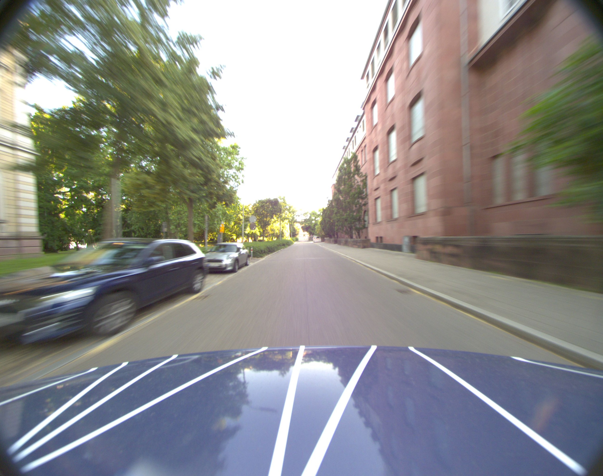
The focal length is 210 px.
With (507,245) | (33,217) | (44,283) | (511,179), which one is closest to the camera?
(44,283)

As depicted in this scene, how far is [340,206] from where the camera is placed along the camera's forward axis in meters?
28.8

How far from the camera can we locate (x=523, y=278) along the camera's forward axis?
5568mm

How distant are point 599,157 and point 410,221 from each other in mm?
8991

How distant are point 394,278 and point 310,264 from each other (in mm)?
5932

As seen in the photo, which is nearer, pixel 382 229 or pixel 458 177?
pixel 458 177

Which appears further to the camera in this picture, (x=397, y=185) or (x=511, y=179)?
(x=397, y=185)

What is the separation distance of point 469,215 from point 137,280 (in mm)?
12892

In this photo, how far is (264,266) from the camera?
42.0ft

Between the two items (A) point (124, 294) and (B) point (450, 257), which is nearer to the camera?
(A) point (124, 294)

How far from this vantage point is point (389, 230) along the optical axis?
16.6 metres

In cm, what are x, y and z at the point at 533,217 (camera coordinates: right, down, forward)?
(875, -87, 801)

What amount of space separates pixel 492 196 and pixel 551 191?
256cm

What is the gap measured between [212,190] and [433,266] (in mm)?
13455

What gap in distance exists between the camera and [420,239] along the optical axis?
35.0 ft

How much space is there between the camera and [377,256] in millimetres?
14434

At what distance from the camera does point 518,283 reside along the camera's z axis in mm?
5702

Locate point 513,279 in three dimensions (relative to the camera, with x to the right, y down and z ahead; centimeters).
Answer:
(588, 109, 591)

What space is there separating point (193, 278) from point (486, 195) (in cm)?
1314

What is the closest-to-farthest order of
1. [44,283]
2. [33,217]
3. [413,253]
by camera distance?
[44,283] → [413,253] → [33,217]

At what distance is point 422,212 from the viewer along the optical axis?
12656 millimetres

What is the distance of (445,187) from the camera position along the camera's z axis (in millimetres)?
10238

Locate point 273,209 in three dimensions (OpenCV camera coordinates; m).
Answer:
(-4.56, -4.79, 32.98)
